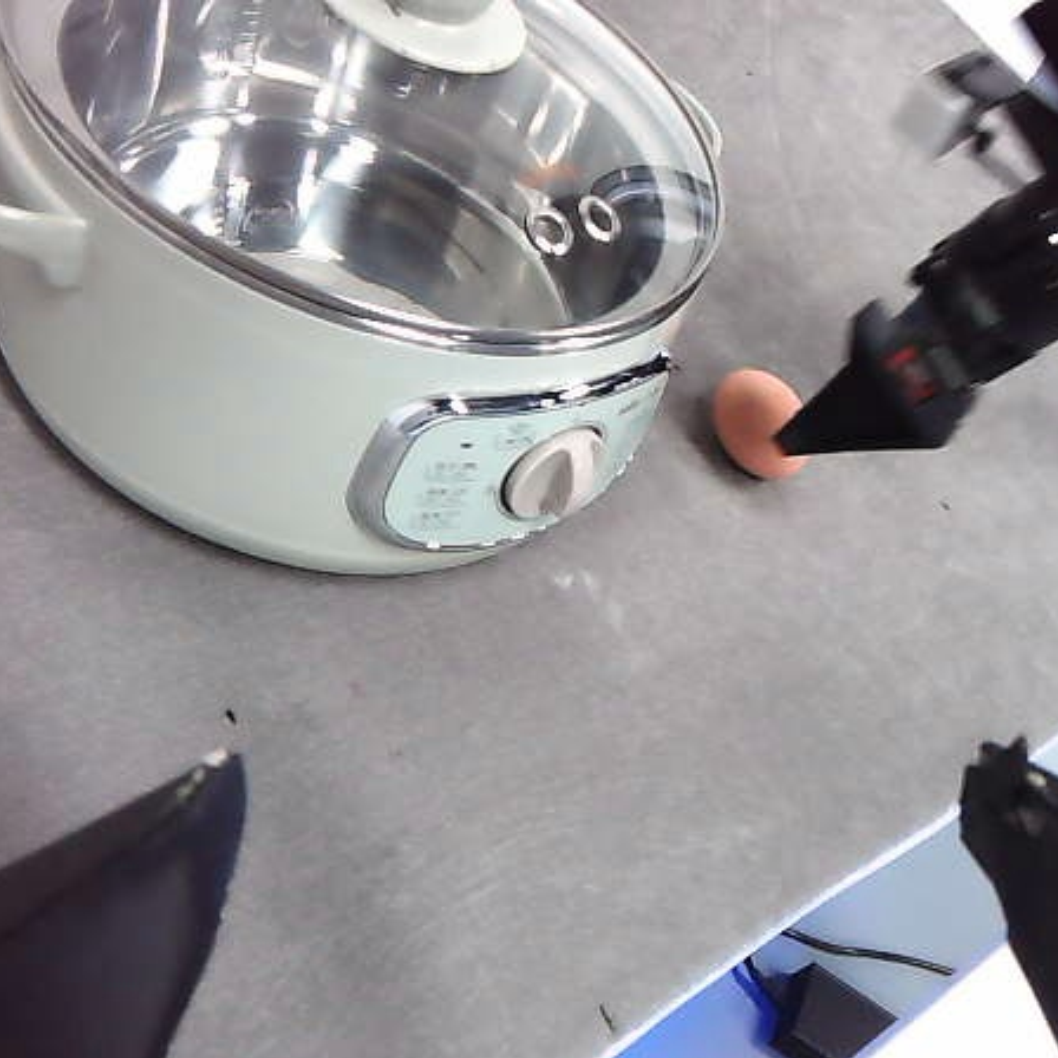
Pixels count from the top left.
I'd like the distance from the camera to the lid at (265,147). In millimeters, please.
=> The camera is 421 mm from the lid at (265,147).
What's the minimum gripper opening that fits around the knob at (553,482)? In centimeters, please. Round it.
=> 4 cm or so.
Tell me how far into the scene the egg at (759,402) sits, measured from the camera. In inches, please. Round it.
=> That's 20 in.
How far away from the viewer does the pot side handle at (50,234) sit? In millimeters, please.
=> Approximately 289 mm.
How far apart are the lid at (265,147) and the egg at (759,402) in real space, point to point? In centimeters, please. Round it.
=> It's about 24 cm.
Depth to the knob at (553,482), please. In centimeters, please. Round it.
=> Its depth is about 36 cm.
